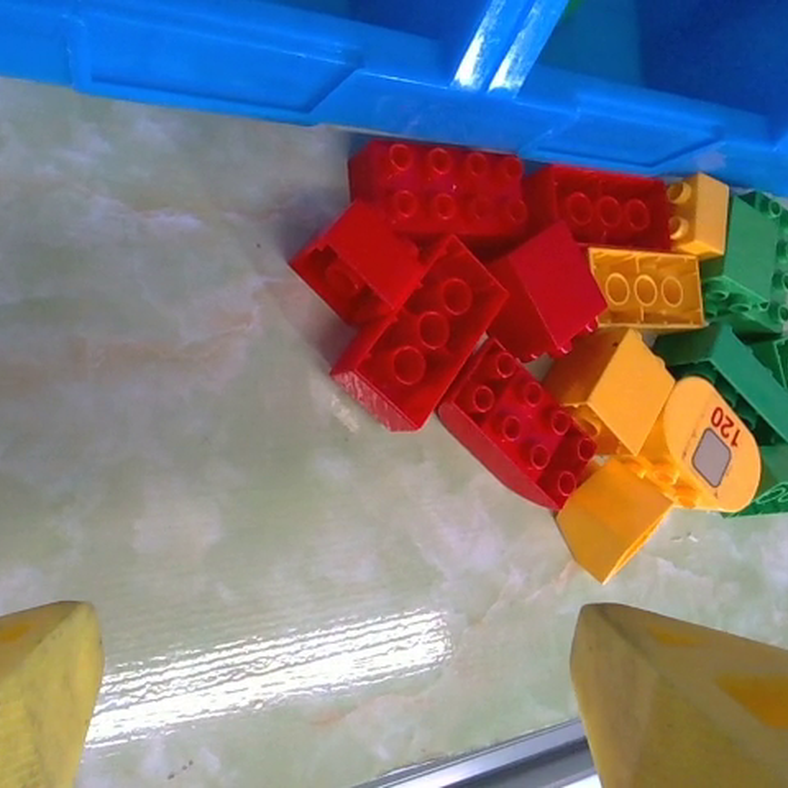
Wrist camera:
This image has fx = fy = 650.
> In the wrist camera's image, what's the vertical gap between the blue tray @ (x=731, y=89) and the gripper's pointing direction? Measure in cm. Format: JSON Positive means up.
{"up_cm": 5.3}
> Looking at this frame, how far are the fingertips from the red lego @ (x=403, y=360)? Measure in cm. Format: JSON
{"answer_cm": 13.2}
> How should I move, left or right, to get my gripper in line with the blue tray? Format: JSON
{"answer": "right"}
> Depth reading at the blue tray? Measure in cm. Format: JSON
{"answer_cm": 26.4}
